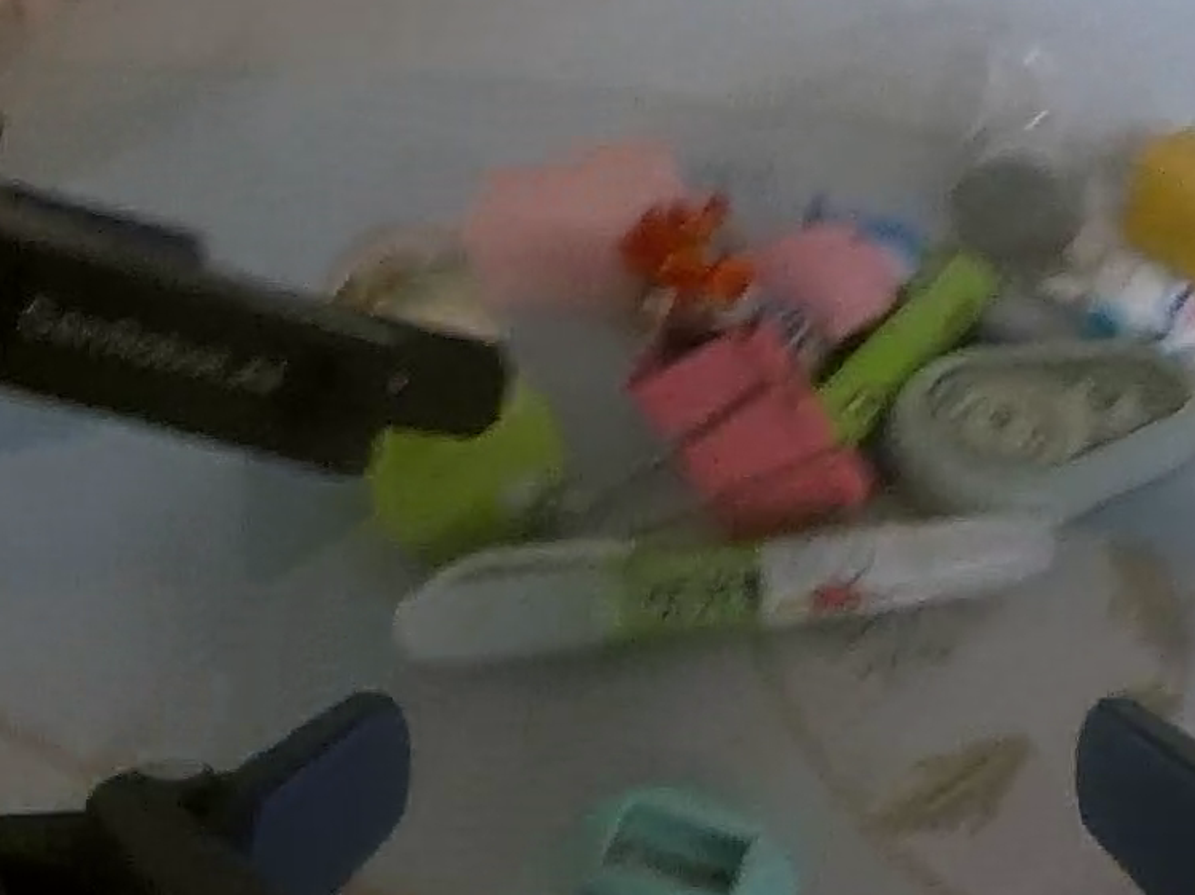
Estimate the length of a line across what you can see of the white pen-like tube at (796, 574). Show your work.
Physical span ≈ 16.2 cm
Endpoints: (394, 617), (1056, 547)
Span in pixels = sqrt((1056 - 394)^2 + (617 - 547)^2) = 666 px
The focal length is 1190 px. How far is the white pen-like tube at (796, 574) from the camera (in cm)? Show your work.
Distance from the camera = focal length * physical span / span in pixels = 1190 * 16.2 / 666 = 28.9 cm
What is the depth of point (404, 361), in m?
0.186
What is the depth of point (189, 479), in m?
0.321
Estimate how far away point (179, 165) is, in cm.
45.4
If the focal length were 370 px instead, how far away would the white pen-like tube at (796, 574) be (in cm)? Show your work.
Distance from the camera = focal length * physical span / span in pixels = 370 * 16.2 / 666 = 9.0 cm
